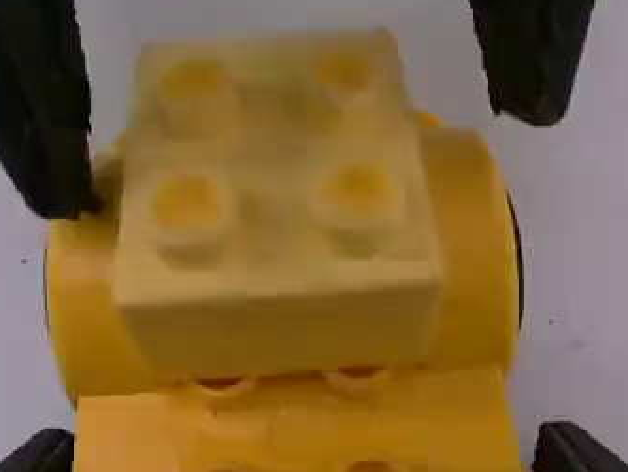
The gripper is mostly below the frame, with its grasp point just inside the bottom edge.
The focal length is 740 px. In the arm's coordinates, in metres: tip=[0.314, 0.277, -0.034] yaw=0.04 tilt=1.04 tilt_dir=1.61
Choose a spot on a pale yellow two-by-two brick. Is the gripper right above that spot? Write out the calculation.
Pale yellow two-by-two brick: pixel (280, 157)
Spot straight below the gripper: (315, 469)
Error right in the picture ≈ -0.004 m
Error up in the picture ≈ 0.025 m
Picture right, in the arm's axes = (cos(yaw), sin(yaw)) = (cos(0.04), sin(0.04)) = (0.999, 0.040)
Picture up, in the arm's axes = (-sin(yaw), cos(yaw)) = (-0.040, 0.999)
Move = error right × picture right + error up × picture up = -0.004 × (0.999, 0.040) + 0.025 × (-0.040, 0.999) = (-0.005, 0.025) m
Goal = tip + move = (0.314, 0.277) + (-0.005, 0.025) = (0.309, 0.302) m
Length of the move = √((-0.005)² + 0.025²) = 0.025 m
Lined up (within 0.02 m)? 0.025 ≥ 0.02, so no
